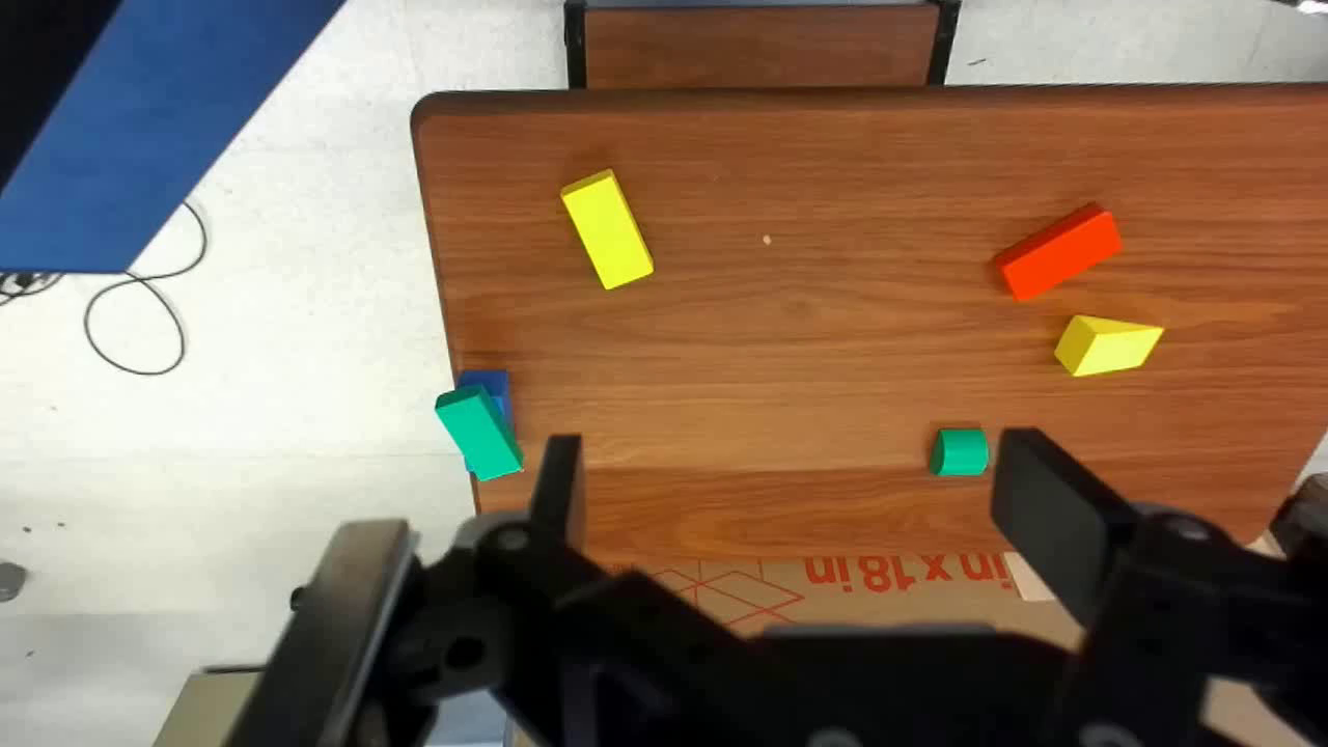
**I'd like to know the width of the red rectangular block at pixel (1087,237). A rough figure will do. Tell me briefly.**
0.03 meters, roughly.

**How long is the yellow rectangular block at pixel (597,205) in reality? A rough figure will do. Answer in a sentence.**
It's about 0.06 meters long.

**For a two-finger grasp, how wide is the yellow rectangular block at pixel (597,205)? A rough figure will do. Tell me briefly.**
Around 0.03 meters, I'd say.

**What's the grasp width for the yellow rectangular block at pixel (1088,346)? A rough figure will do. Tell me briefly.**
About 0.03 meters, judging by the image.

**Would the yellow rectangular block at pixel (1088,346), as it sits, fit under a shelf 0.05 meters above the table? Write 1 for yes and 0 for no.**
1

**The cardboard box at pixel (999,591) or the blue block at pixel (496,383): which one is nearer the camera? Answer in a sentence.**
The blue block is closer to the camera.

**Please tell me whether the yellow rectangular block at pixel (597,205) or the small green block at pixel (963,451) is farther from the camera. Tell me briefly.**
Farther: the small green block

